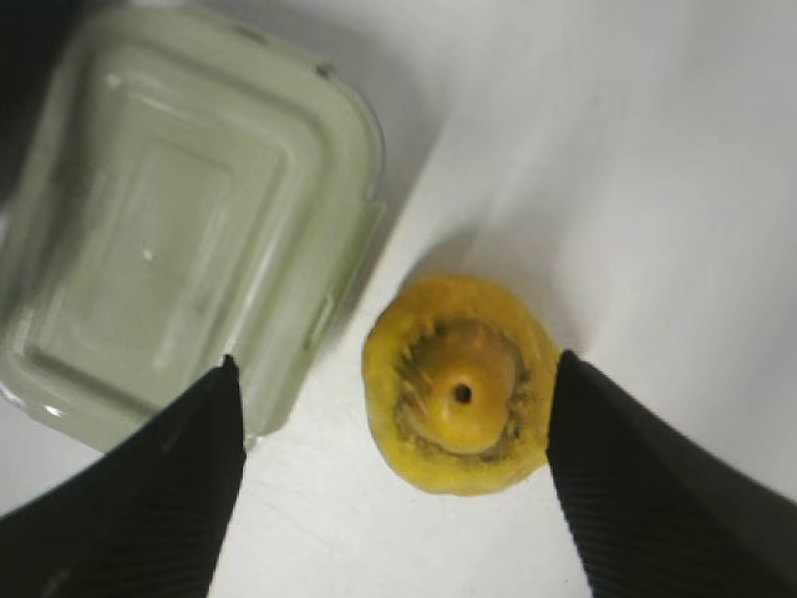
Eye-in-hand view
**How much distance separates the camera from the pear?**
5.9 in

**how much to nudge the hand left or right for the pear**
right: 0.7 in

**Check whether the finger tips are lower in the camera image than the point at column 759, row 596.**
no

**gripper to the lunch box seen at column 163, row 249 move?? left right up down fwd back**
left: 2.6 in / up: 0.3 in / forward: 2.7 in

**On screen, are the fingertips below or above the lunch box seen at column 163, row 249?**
below

